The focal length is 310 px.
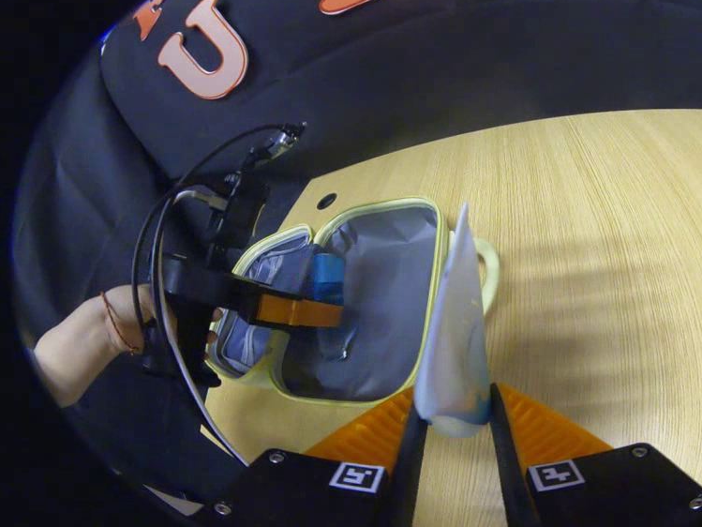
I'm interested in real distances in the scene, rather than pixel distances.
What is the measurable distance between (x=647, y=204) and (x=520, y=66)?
0.335m

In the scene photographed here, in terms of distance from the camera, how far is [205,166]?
26.49 inches

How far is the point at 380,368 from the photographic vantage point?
35.0cm

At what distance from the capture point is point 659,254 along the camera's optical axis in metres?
0.202

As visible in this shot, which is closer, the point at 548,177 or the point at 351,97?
the point at 548,177

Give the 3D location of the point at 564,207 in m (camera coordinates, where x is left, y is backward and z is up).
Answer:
(-0.281, -0.322, 0.088)

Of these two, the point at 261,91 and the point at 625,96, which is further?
the point at 261,91

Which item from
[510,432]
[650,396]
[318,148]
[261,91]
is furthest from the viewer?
[318,148]

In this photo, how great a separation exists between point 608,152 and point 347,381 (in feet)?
1.855

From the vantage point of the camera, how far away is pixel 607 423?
0.159 metres

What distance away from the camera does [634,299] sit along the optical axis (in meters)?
0.202

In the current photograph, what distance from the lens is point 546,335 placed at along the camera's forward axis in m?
0.250

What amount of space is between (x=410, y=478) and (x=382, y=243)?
0.423m

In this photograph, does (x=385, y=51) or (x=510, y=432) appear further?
(x=385, y=51)

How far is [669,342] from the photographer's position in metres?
0.153

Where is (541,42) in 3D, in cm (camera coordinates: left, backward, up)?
(-25.6, -28.1, 41.0)

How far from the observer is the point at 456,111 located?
1.589 feet

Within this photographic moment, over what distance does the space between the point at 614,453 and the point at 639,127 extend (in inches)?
24.00

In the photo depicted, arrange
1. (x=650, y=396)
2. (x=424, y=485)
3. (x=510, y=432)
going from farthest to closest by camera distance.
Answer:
(x=424, y=485) → (x=650, y=396) → (x=510, y=432)

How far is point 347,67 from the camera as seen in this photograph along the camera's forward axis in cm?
44.6

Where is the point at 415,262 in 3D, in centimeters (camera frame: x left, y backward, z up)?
(-9.0, -41.4, 0.2)

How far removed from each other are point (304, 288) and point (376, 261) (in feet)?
0.401

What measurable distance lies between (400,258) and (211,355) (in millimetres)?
399
